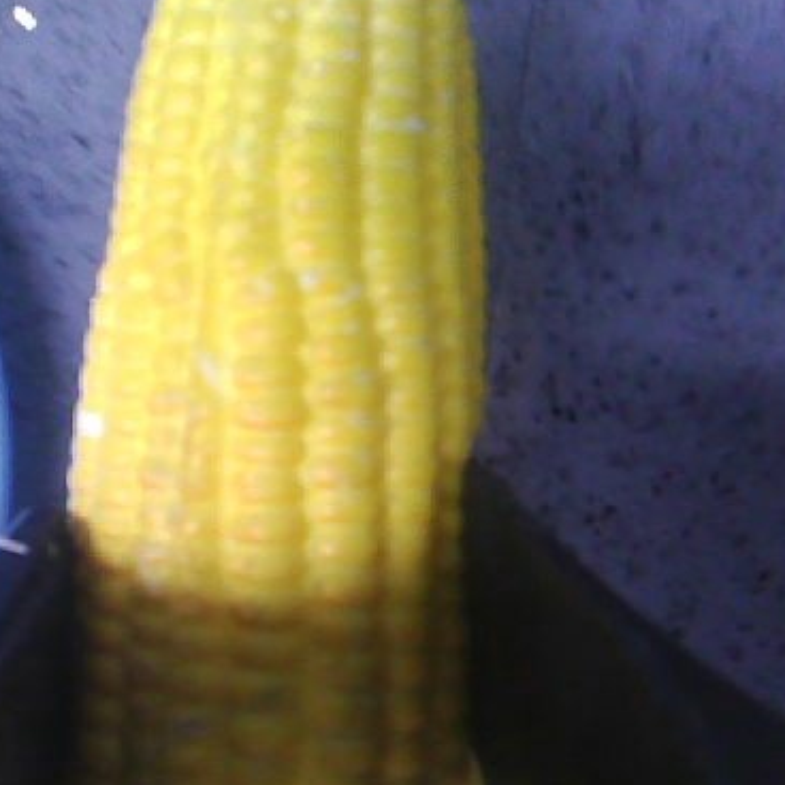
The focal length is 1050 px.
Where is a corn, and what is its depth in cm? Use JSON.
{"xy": [280, 404], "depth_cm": 9.6}
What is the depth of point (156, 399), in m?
0.101
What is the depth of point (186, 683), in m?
0.091
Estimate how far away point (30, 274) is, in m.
0.215
